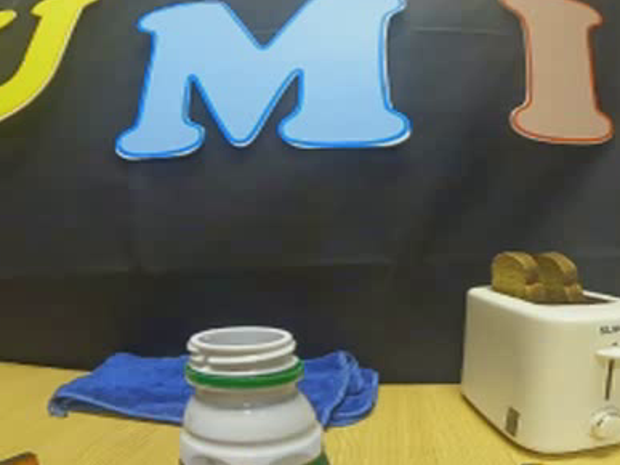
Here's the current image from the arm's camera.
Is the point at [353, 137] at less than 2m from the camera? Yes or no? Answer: yes
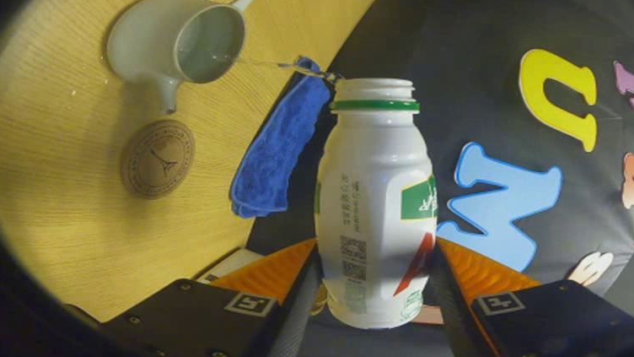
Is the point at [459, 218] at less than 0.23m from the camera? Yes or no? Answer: no
